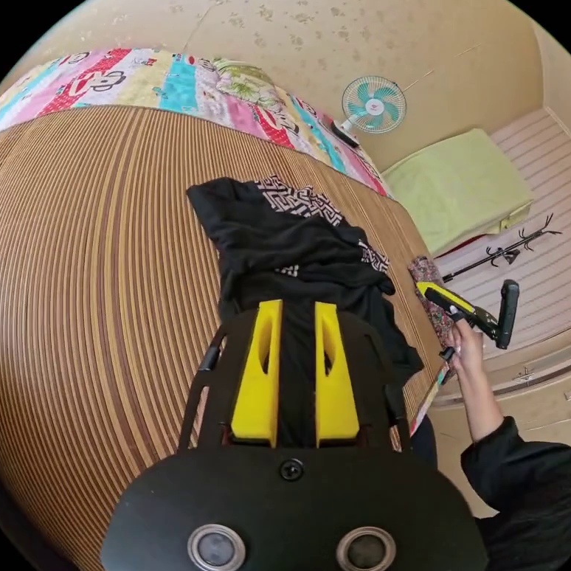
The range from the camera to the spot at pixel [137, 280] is 0.235 meters.
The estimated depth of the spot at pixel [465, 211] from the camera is 1.464 meters.
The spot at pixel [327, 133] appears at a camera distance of 1.049 meters.
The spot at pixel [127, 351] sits 0.195 meters from the camera.
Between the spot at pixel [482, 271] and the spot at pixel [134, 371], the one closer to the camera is the spot at pixel [134, 371].
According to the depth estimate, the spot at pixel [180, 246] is 0.294 meters from the camera.
